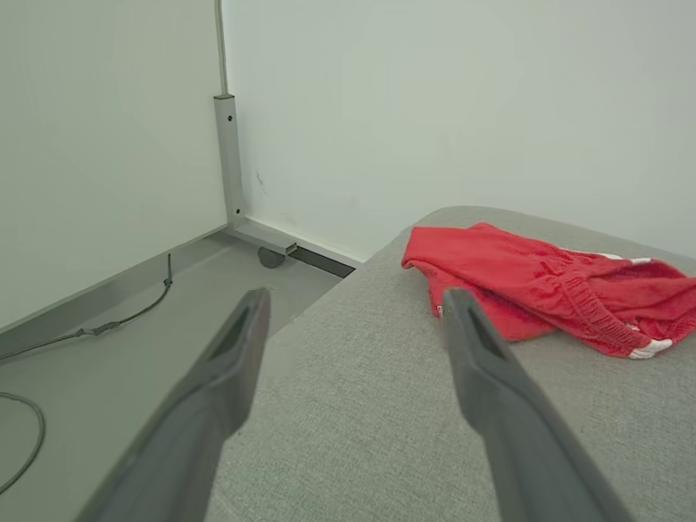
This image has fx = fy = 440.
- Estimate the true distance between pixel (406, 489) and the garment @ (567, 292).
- approx. 6.5 inches
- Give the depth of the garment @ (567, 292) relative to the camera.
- approx. 11.6 inches
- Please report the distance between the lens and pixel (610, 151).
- approx. 24.2 inches
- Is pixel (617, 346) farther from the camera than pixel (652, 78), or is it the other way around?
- pixel (652, 78)
